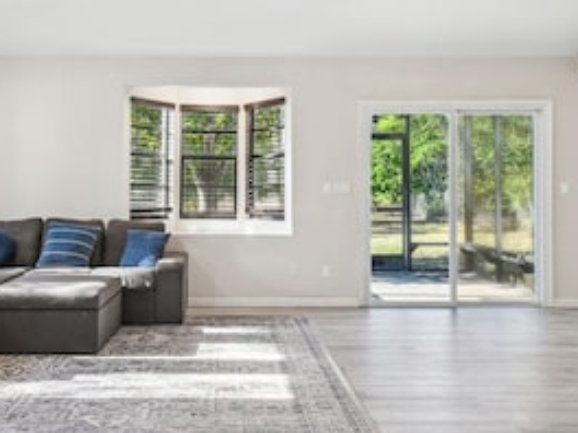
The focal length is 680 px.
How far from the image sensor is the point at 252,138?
7720mm

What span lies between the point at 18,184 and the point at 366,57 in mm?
3783

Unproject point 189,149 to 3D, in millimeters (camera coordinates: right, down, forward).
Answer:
(-1158, -776, 7718)

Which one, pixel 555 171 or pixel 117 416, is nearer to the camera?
pixel 117 416

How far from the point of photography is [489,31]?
654 cm

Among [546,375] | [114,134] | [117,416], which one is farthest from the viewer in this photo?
[114,134]

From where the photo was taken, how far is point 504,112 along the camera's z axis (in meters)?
7.23

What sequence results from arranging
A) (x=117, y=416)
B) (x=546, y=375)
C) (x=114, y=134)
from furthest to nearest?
(x=114, y=134), (x=546, y=375), (x=117, y=416)

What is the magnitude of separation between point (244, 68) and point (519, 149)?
2996 millimetres

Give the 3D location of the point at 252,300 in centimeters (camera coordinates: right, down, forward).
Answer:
(-39, 85, 699)

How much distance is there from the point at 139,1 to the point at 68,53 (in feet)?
4.78

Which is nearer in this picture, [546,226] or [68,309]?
[68,309]

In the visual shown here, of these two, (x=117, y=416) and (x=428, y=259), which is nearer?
(x=117, y=416)

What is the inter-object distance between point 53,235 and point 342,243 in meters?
2.85

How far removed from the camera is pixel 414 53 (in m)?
6.95

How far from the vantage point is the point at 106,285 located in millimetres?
5158

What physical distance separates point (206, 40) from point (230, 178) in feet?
6.06

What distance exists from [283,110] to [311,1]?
178 centimetres

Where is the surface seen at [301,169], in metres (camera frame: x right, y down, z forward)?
(0.11, -0.49, 6.98)

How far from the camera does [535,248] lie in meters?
7.30

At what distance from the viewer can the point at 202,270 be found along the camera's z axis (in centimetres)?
696

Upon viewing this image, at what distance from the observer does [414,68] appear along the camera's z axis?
708 centimetres

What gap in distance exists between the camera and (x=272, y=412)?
369 centimetres
